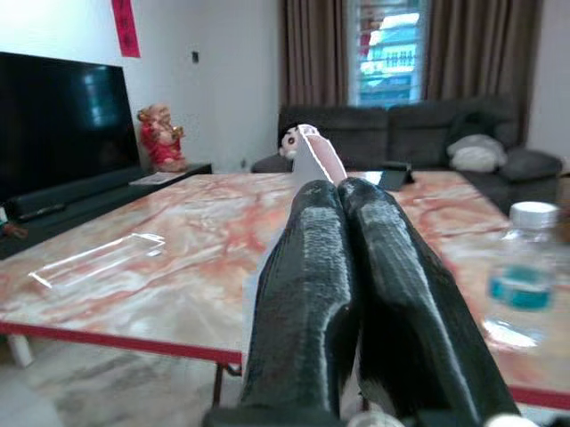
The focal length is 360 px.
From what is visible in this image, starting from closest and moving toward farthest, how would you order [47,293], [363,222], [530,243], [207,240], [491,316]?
[363,222] < [530,243] < [491,316] < [47,293] < [207,240]

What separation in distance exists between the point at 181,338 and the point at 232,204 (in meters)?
0.503

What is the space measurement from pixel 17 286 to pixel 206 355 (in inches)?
13.68

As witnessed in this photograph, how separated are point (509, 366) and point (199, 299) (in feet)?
1.101

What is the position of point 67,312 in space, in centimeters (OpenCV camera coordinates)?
(-26.3, 12.5, 44.2)

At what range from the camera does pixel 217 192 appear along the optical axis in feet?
3.227

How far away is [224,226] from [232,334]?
0.345 meters

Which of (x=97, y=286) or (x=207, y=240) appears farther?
(x=207, y=240)

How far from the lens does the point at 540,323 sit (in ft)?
1.019

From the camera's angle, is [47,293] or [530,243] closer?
[530,243]

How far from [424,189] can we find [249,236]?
0.487m

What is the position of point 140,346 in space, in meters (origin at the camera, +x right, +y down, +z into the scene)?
(-0.146, 0.141, 0.374)

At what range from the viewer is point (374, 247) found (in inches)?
2.53

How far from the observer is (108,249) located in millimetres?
627

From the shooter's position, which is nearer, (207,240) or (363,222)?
(363,222)

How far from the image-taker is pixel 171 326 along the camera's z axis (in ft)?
1.320

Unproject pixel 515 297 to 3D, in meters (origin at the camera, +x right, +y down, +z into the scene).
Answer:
(0.214, 0.079, 0.327)

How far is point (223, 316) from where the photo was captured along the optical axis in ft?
1.356

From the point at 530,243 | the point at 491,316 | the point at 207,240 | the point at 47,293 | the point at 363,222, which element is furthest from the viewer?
the point at 207,240

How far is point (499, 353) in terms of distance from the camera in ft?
1.083

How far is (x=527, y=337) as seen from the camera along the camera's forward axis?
32.2 cm

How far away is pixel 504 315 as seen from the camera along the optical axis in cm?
34.3

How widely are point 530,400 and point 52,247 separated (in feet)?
2.413
